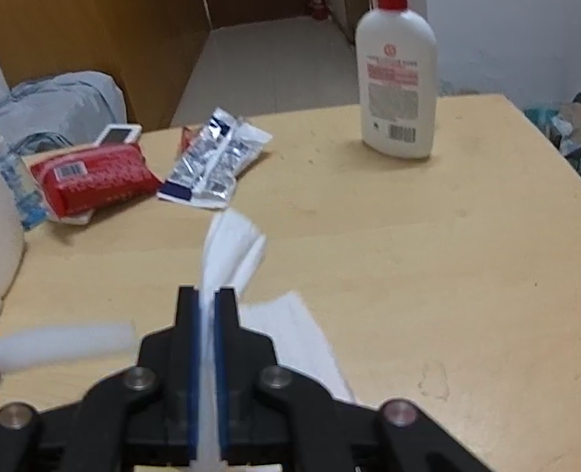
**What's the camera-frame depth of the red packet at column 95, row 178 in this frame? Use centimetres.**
35.2

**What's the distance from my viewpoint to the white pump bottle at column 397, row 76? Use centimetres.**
33.9

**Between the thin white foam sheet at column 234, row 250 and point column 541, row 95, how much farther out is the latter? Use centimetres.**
135.7

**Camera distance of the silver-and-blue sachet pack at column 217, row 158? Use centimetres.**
39.6

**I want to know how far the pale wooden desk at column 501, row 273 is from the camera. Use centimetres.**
28.3

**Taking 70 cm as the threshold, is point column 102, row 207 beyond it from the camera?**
No

